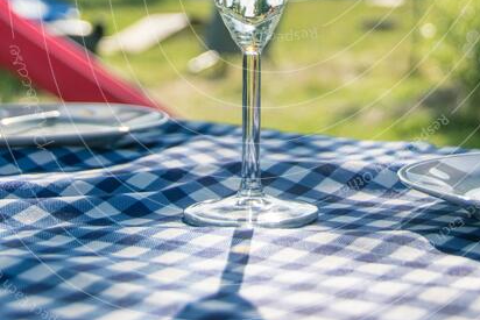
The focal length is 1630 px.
> Estimate the glass stem @ (x=251, y=125)'s real width, not how big it looks in the image. A rough figure will do.
approximately 8 mm
> how long is the glass foot base @ (x=251, y=212) actually, not in the image
A rough figure will do.
approximately 62 mm
> The glass foot base @ (x=251, y=212) — depth? A rough figure will do.
approximately 759 mm
